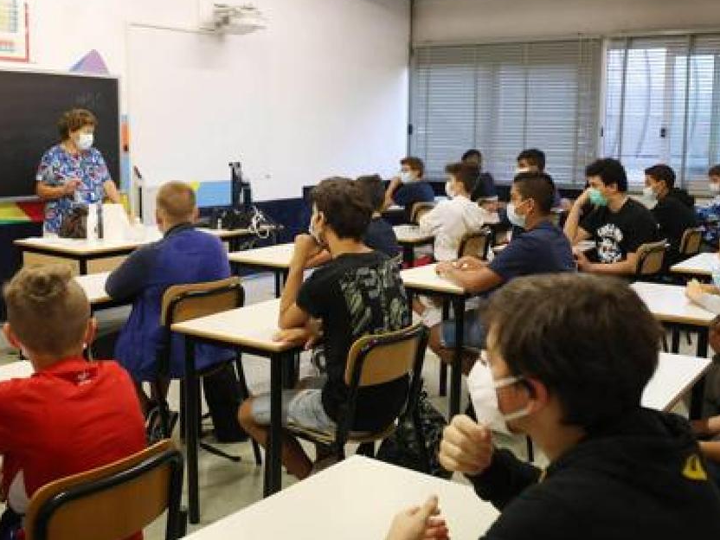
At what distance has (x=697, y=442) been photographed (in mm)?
1212

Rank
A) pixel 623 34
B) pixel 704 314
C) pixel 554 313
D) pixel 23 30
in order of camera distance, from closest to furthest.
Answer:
1. pixel 554 313
2. pixel 704 314
3. pixel 23 30
4. pixel 623 34

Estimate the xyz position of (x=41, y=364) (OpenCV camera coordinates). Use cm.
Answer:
(-72, 21, 197)

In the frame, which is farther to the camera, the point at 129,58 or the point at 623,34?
the point at 623,34

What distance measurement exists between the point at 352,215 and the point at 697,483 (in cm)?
207

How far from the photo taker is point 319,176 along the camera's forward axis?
9.38m

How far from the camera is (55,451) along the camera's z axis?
1.82 meters

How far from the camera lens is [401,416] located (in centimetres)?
318

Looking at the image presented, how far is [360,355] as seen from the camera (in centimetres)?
280

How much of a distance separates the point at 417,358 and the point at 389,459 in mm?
368

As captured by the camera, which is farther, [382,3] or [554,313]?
[382,3]

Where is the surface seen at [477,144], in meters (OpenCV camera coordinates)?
(1.37, -1.47, 10.36)

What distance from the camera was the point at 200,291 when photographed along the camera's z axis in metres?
3.63

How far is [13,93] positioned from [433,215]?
3078 mm

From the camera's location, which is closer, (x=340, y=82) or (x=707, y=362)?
(x=707, y=362)

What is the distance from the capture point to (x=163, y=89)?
24.2ft

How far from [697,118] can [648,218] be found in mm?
4319

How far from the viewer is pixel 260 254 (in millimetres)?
5358

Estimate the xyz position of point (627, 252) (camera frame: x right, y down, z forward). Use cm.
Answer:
(161, -11, 535)

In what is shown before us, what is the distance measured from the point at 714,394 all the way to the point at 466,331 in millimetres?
1390

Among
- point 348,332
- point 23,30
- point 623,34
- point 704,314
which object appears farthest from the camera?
point 623,34

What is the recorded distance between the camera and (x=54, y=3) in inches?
254

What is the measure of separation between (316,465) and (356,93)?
274 inches
